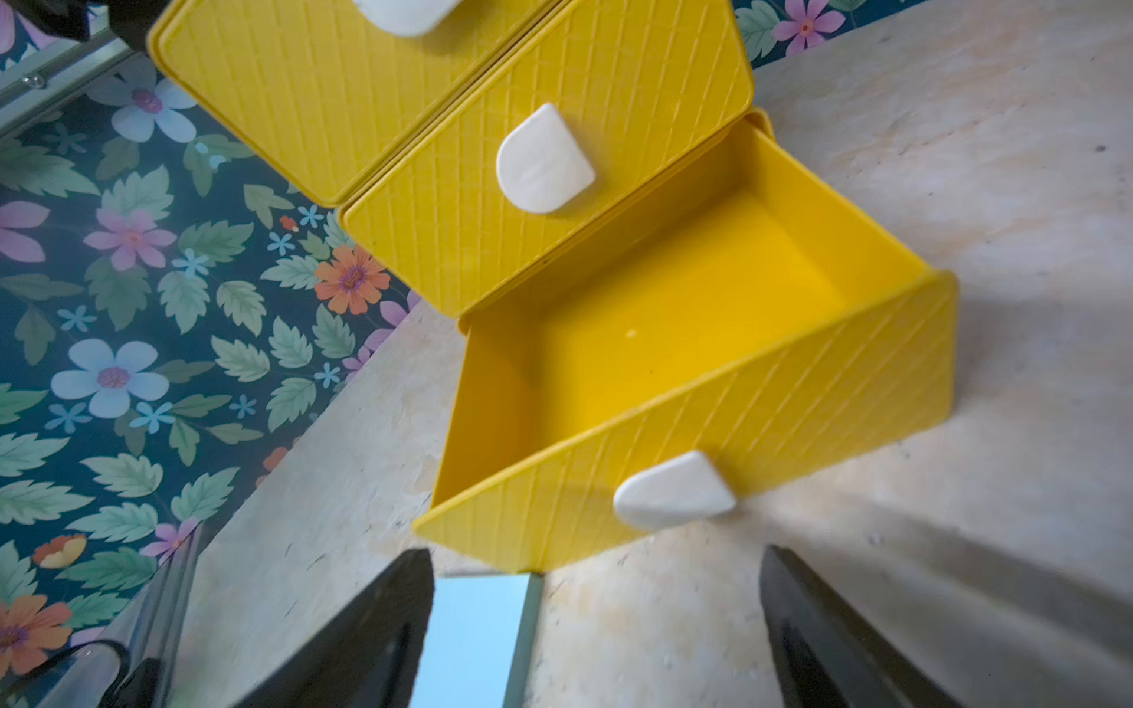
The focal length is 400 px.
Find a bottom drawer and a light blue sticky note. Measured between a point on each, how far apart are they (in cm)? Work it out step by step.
Bottom drawer: at (749, 274), depth ≈ 21.5 cm
Light blue sticky note: at (485, 610), depth ≈ 17.6 cm
Gap across the image ≈ 19.8 cm
Depth gap = 21.5 − 17.6 = 3.9 cm
Distance = √(gap across the image² + depth gap²) = √(19.8² + 3.9²) = 20.2 cm
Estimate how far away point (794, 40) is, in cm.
38.4
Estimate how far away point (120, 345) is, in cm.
46.5
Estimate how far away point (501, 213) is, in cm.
18.5
